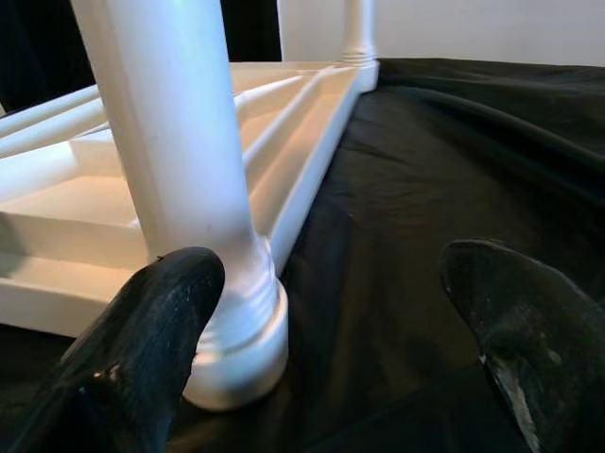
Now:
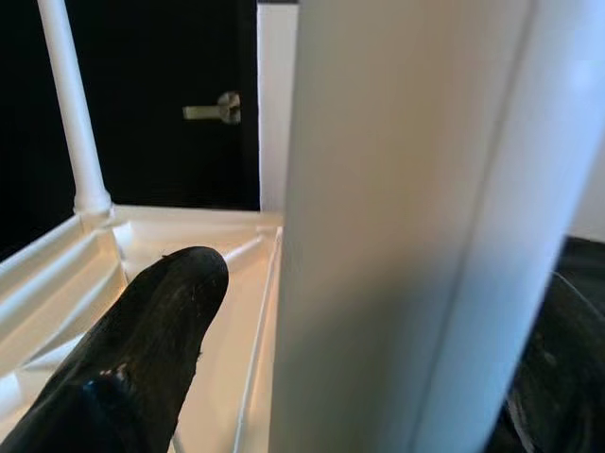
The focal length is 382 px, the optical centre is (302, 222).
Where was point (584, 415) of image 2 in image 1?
on the gripper
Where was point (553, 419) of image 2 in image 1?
on the gripper
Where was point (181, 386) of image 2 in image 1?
on the gripper
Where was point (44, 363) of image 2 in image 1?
[90, 145]
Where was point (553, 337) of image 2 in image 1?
on the gripper
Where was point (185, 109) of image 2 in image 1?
out of view
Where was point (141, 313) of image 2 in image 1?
on the gripper
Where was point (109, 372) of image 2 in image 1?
on the gripper
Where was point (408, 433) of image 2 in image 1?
out of view
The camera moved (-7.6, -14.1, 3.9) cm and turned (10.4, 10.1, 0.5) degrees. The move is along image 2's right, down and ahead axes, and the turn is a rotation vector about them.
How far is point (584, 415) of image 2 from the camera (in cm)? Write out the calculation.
In image 1: it moves with the camera, so can't triangulate
Depth ≈ 6.0 cm
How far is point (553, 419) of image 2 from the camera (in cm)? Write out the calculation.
In image 1: it moves with the camera, so can't triangulate
Depth ≈ 6.5 cm
